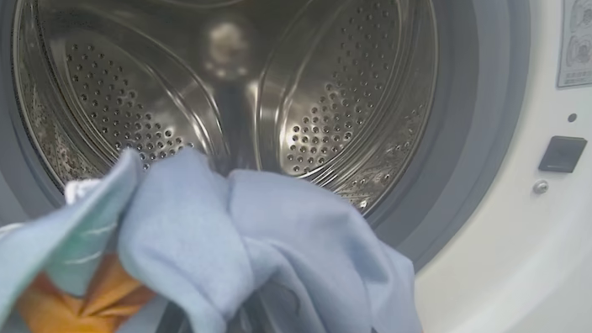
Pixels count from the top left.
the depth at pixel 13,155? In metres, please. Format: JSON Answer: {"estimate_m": 0.243}
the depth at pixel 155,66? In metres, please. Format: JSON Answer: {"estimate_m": 0.517}
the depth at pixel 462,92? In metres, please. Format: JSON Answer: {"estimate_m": 0.262}
